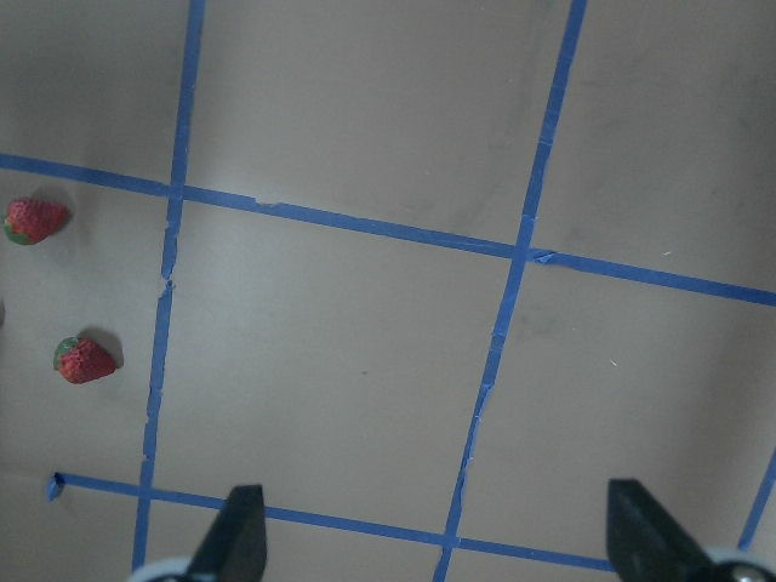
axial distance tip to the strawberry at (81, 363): 0.224 m
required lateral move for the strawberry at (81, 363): Left
